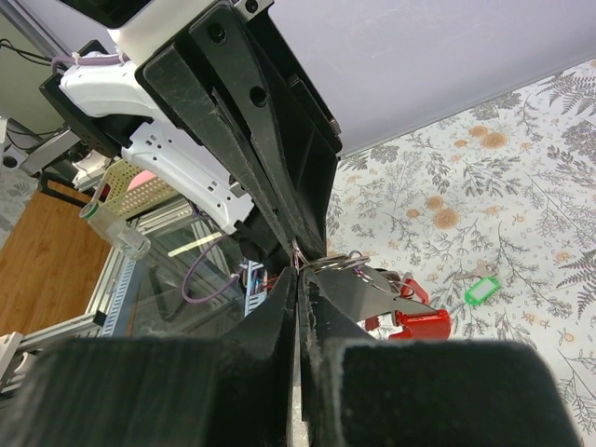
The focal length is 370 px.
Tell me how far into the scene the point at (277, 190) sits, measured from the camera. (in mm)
Around 168 millimetres
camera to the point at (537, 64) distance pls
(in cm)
Around 70.8 centimetres
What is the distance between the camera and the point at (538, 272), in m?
Around 0.464 metres
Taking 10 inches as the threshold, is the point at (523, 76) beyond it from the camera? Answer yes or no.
Yes
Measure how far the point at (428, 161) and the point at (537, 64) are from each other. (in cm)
Around 30.6 centimetres
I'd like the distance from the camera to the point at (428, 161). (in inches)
Around 26.3 inches
